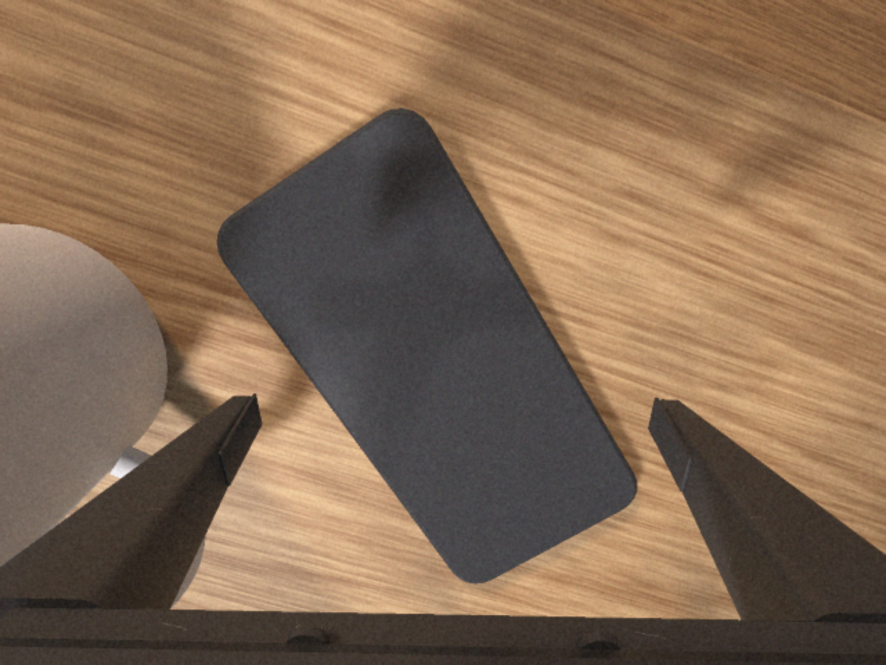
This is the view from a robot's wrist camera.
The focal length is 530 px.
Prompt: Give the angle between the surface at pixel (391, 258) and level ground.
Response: 0°.

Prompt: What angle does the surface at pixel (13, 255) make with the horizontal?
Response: 87°.

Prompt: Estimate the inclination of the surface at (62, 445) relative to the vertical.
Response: 2°.

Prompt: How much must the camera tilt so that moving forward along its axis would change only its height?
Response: 15°.

